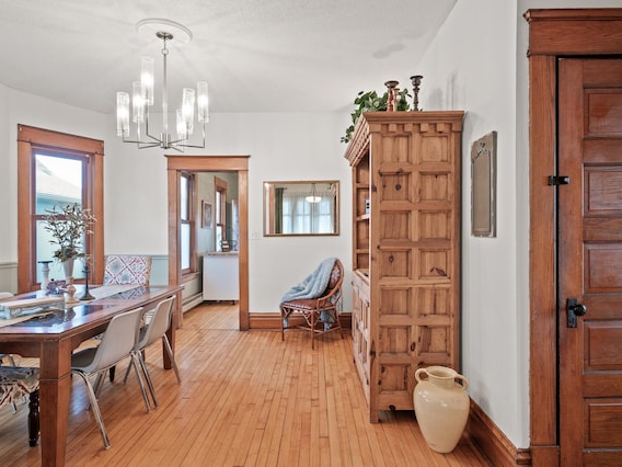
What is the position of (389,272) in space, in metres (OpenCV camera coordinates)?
(0.53, 0.26, 2.55)

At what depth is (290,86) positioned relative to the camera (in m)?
4.08

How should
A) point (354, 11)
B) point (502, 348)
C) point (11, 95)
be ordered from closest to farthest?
point (502, 348) < point (354, 11) < point (11, 95)

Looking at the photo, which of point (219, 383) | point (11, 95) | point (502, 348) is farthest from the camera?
point (11, 95)

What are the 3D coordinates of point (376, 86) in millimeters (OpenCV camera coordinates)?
(707, -1607, 4120)

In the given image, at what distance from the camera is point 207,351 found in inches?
159

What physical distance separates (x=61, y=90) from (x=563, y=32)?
4.61 m

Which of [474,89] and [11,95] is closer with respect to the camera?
[474,89]

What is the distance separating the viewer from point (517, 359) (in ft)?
6.31

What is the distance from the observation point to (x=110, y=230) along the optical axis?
4.95 metres

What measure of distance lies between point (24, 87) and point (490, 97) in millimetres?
4576

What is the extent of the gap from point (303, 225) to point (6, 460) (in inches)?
144

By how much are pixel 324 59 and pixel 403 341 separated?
8.36 ft

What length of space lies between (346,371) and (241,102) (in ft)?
10.9

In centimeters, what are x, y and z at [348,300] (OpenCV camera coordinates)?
(49, 89, 497)

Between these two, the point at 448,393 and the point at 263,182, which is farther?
the point at 263,182

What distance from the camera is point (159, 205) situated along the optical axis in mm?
4985

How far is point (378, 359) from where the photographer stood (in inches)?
99.6

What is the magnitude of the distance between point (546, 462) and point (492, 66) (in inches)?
82.2

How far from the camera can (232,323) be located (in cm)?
527

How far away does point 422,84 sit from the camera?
3557 mm

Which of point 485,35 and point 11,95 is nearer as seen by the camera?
point 485,35

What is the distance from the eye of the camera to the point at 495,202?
2.11 metres
